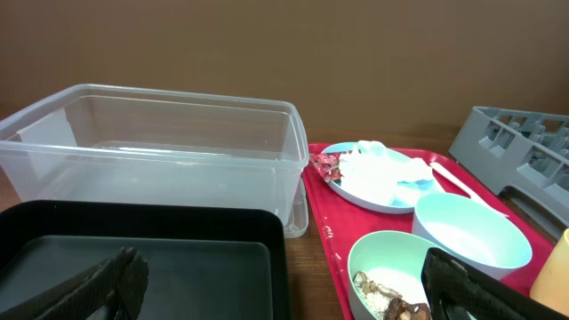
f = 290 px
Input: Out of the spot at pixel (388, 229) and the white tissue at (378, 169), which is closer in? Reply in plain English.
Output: Of the white tissue at (378, 169) and the spot at pixel (388, 229), the one nearer the lens is the spot at pixel (388, 229).
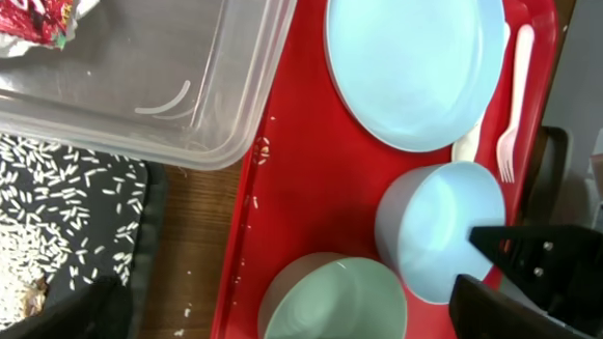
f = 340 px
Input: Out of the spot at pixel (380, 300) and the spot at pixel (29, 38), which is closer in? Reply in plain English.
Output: Of the spot at pixel (29, 38) and the spot at pixel (380, 300), the one nearer the lens is the spot at pixel (29, 38).
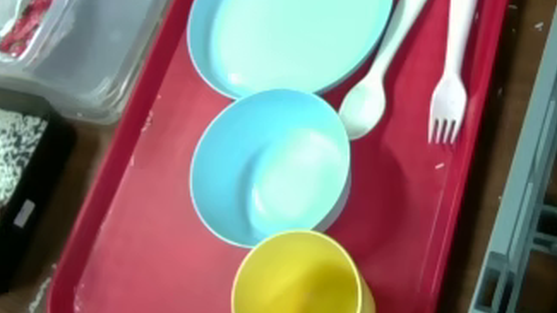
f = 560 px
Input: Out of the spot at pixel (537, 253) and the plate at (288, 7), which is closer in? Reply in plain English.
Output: Of the plate at (288, 7) and the spot at pixel (537, 253), the one nearer the lens is the spot at pixel (537, 253).
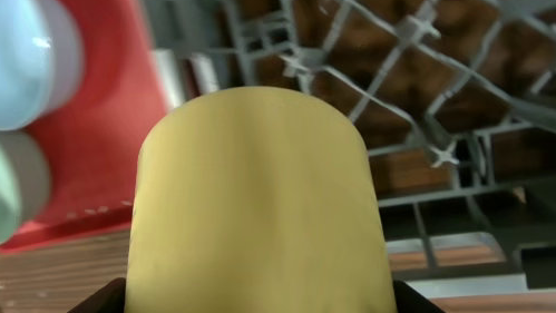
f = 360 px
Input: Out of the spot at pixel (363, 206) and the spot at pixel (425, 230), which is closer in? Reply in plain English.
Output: Of the spot at pixel (425, 230) and the spot at pixel (363, 206), the one nearer the lens is the spot at pixel (363, 206).
